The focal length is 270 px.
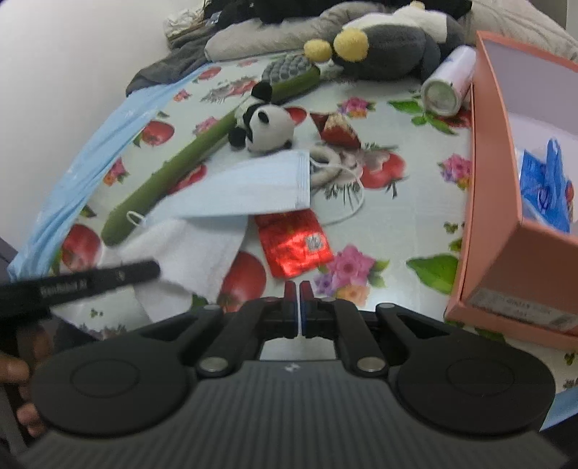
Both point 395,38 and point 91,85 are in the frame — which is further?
point 91,85

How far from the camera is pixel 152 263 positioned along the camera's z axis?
0.645ft

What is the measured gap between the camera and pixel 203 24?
1.360 m

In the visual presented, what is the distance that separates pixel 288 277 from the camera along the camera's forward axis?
0.743ft

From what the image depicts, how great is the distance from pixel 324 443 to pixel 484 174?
20.3 cm

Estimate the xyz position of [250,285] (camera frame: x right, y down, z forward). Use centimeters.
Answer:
(-3.9, 5.6, 23.3)

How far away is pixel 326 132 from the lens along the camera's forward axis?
0.303 m

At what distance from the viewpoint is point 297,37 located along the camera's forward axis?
549mm

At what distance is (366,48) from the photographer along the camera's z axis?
0.302m

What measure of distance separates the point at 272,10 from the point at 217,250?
2.313 feet

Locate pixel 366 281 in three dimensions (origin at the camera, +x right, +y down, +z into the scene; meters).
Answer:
(0.058, 0.048, 0.207)

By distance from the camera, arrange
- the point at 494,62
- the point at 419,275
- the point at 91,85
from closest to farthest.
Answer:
the point at 419,275, the point at 494,62, the point at 91,85

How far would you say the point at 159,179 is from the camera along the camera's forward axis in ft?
1.104

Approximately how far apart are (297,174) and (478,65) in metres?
0.270

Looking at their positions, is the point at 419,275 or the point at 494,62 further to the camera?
the point at 494,62

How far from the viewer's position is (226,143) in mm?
385

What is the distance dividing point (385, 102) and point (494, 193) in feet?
0.924

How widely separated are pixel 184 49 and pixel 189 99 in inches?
18.58

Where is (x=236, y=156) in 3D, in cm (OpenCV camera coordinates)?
(-7.8, -9.1, 35.5)

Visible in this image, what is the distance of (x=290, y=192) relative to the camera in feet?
0.800

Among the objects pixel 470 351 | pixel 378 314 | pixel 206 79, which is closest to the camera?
pixel 470 351

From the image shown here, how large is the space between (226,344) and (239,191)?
197 millimetres

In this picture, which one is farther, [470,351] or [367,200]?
[367,200]
